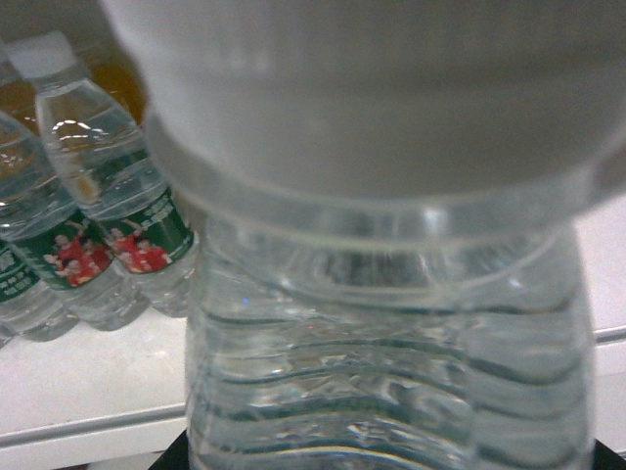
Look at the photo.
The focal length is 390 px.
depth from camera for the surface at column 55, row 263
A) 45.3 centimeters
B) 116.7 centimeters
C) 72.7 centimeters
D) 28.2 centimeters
D
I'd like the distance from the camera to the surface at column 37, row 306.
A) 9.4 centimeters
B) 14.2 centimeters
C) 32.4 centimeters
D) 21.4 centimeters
C
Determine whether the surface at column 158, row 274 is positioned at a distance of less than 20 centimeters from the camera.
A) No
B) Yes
A
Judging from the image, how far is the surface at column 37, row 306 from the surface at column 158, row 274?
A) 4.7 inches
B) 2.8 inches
A
